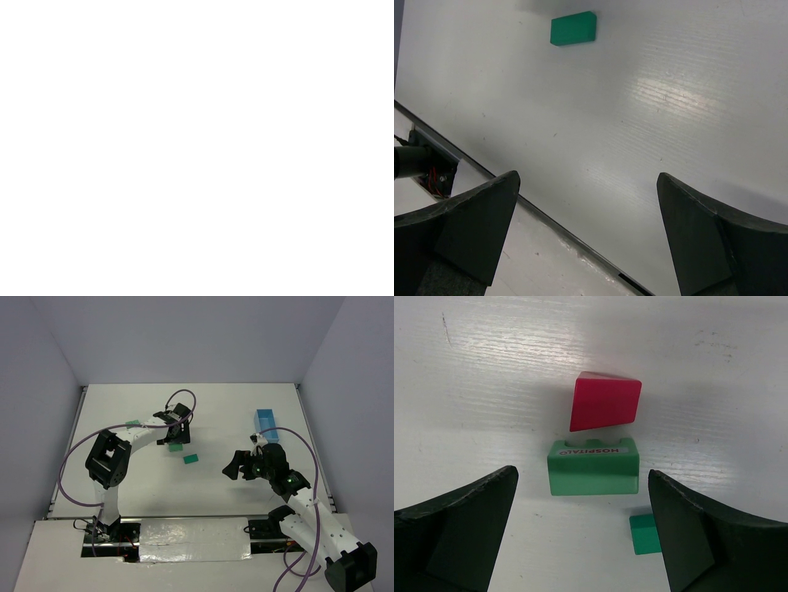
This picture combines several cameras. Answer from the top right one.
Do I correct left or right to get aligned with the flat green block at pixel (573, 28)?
Left

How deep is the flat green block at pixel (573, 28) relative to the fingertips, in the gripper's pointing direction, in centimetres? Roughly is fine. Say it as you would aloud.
Twenty-one centimetres

